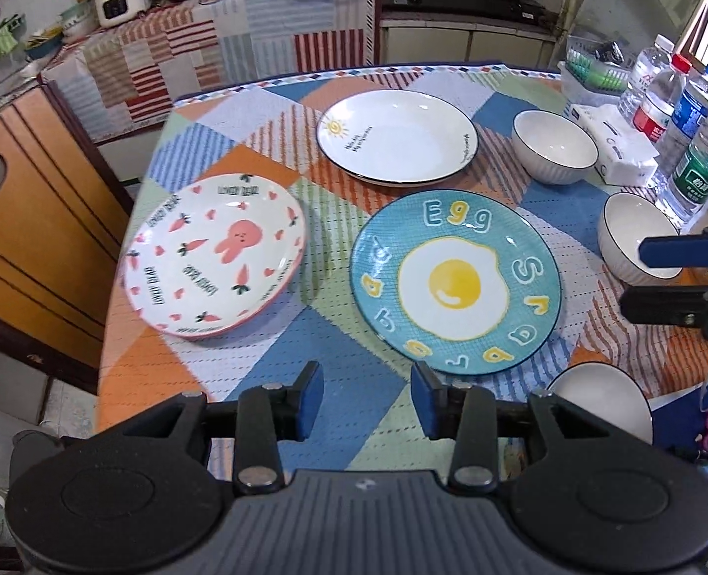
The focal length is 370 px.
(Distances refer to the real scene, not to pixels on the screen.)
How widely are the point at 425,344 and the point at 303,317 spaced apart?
113 millimetres

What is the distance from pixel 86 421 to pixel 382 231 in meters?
1.290

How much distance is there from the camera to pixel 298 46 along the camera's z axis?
3.499 feet

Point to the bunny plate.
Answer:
[216,268]

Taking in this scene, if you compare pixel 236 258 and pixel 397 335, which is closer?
pixel 397 335

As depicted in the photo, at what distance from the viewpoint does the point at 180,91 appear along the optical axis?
1.122 m

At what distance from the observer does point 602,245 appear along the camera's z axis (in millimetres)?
322

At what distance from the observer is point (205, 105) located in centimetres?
53.4

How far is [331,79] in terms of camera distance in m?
0.548

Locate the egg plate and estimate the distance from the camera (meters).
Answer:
(455, 283), 0.344 meters

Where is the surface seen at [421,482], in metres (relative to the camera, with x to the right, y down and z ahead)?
(0.012, 0.036, 0.060)

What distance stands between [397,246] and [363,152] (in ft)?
0.508

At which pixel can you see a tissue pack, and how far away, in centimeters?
(615,145), 38.0 centimeters

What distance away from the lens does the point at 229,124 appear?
1.634 ft

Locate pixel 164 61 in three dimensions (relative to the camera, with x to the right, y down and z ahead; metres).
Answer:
(-0.684, -0.799, 1.001)

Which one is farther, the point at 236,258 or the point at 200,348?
the point at 236,258

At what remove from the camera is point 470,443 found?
7.2 centimetres

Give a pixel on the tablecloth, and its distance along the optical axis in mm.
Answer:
(270, 335), 331 mm

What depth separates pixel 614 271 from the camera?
32.0cm

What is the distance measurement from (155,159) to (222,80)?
0.880 metres

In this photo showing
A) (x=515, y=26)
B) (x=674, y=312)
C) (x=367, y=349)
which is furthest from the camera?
(x=515, y=26)

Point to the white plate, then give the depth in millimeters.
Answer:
(398, 135), 455 millimeters
